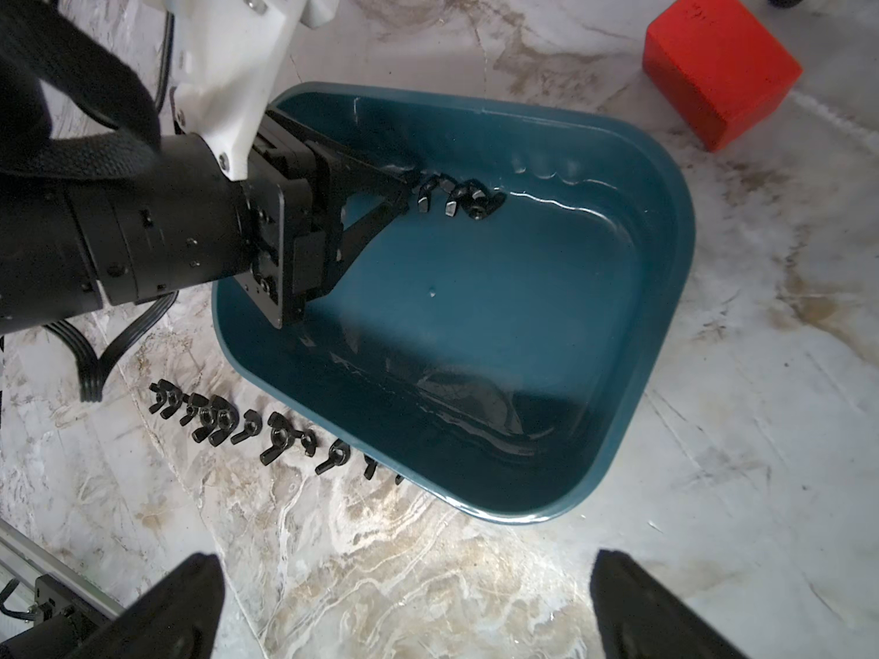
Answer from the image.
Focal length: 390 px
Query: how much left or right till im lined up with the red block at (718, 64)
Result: That's 5.1in to the right.
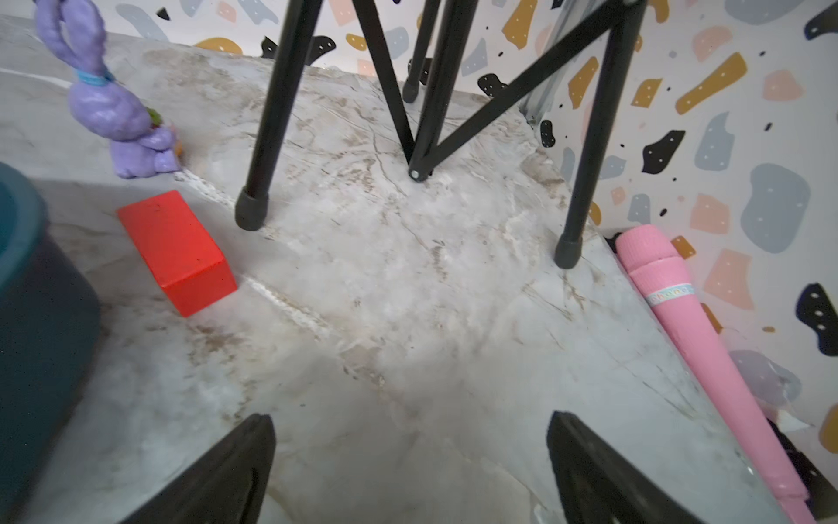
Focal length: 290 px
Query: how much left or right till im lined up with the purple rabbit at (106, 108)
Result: That's 6.9in to the left.
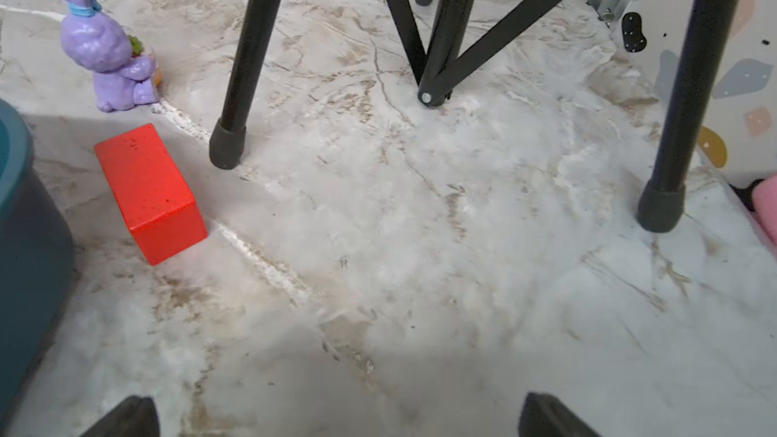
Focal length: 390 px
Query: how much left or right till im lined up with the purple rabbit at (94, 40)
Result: That's 5.3in to the left.
